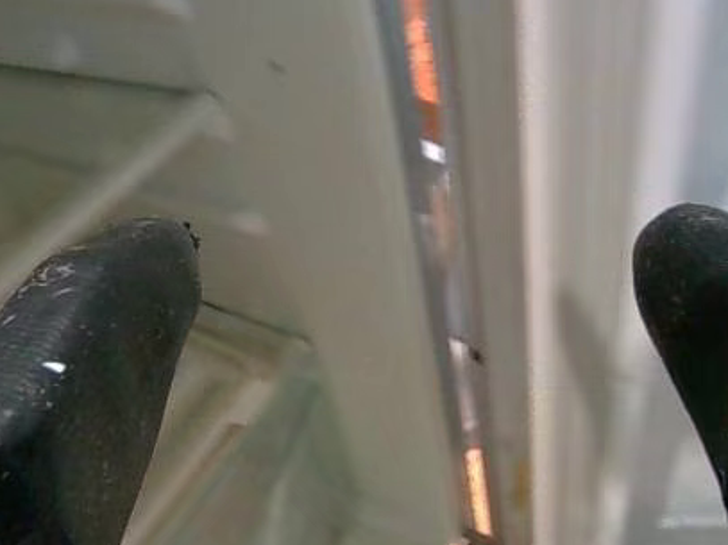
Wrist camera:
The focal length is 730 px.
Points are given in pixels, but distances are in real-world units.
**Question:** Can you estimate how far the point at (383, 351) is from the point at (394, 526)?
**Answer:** Measured in 3D, the distance from the point at (394, 526) to the point at (383, 351) is 22.3 cm.

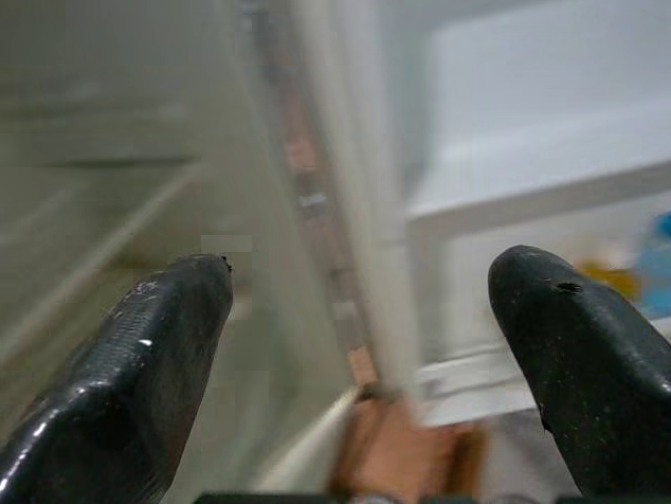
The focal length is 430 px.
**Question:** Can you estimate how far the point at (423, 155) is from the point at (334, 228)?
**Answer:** Measured in 3D, the distance from the point at (334, 228) to the point at (423, 155) is 11.3 cm.

